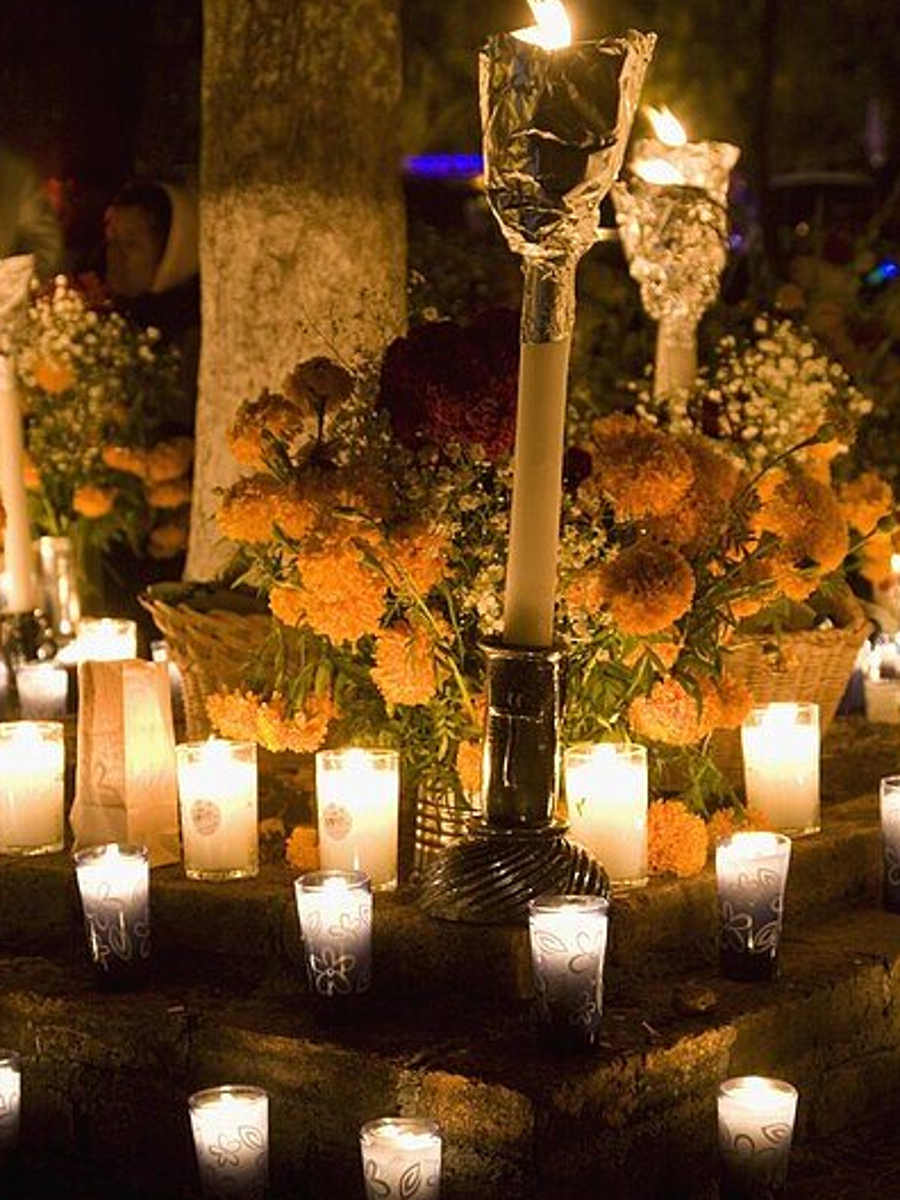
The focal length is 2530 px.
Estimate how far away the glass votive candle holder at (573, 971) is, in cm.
354.9
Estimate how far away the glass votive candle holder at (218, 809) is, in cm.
417.6
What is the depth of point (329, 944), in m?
3.77
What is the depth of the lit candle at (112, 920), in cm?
394.5
